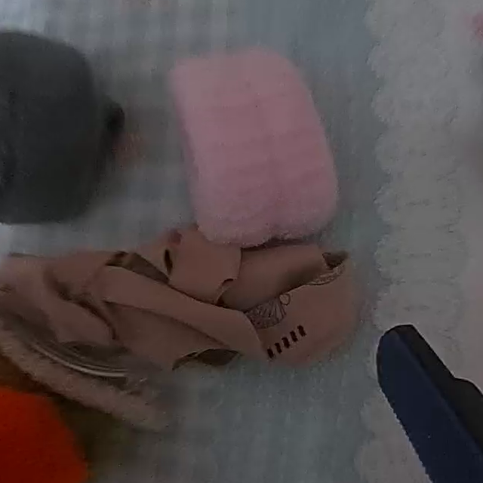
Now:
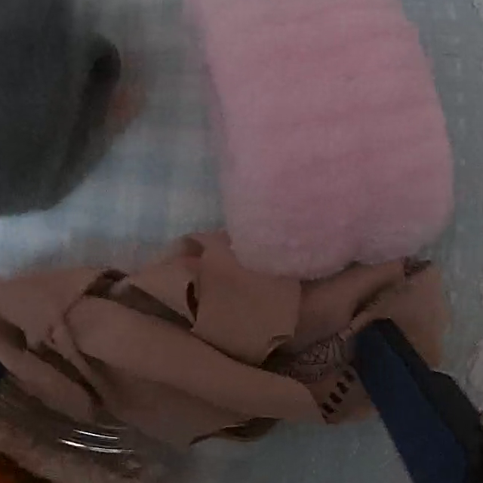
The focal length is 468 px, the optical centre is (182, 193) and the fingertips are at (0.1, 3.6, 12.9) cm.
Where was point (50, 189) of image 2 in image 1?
[82, 203]
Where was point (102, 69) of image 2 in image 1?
[114, 122]
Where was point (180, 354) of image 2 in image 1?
[166, 298]
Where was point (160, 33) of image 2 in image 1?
[151, 97]
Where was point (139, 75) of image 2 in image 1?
[138, 127]
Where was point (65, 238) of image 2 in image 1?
[89, 236]
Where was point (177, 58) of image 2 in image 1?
[163, 115]
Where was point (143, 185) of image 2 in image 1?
[142, 200]
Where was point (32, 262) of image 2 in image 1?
[65, 255]
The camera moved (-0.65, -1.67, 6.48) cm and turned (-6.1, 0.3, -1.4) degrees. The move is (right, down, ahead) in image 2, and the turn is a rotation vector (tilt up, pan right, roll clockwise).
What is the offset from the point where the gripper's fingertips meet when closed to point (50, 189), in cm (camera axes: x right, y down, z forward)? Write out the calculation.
Same point in image 1: (82, 203)
Lens distortion: small
Without the rotation = (82, 203) rotated by (6.1, -0.3, 1.4) degrees = (79, 151)
Parallax in y = 151 - 189 = -38 px
Pixels from centre = 151 - 193 = -42 px
Depth = (focal length × move down - pixels from centre × move ahead) / parallax = (468 × (-1.67) - (-42) × 6.48) / (-38) = (-781.56 - (-272.16)) / (-38) = -509.4 / (-38) = 13.4 cm
Right of the camera = (x - centre x) × depth / focal length = (50 - 182) × 13.4 / 468 = -3.8 cm
Down from the camera = (y - centre y) × depth / focal length = (189 - 193) × 13.4 / 468 = -0.1 cm
From the fingertips = (right, down, depth) - fingertips = (-3.8, -0.1, 13.4) - (0.1, 3.6, 12.9) = (-3.9, -3.7, 0.5) cm
Between the fingers? no
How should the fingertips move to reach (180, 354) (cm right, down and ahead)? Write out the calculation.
Same point in image 1: (166, 298)
Lens distortion: small
Without the rotation = (166, 298) rotated by (6.1, -0.3, 1.4) degrees = (162, 246)
Parallax in y = 246 - 354 = -108 px
Pixels from centre = 246 - 193 = 53 px
Depth = (focal length × move down - pixels from centre × move ahead) / parallax = (468 × (-1.67) - 53 × 6.48) / (-108) = (-781.56 - 343.44) / (-108) = -1125 / (-108) = 10.4 cm
Right of the camera = (x - centre x) × depth / focal length = (180 - 182) × 10.4 / 468 = 0.0 cm
Down from the camera = (y - centre y) × depth / focal length = (354 - 193) × 10.4 / 468 = 3.6 cm
From the fingertips = (right, down, depth) - fingertips = (0.0, 3.6, 10.4) - (0.1, 3.6, 12.9) = (-0.1, 0.0, -2.5) cm
Between the fingers? yes
